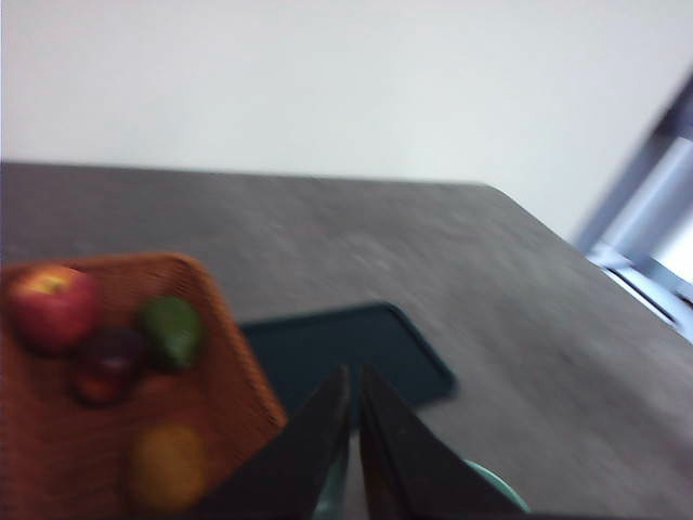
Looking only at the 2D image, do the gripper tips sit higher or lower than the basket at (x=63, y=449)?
higher
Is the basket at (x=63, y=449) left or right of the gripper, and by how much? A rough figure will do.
0.22 m left
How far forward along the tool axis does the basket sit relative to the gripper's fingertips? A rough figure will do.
0.20 m
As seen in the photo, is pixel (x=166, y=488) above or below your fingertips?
below
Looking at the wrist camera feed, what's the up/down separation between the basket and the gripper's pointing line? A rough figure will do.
0.20 m down
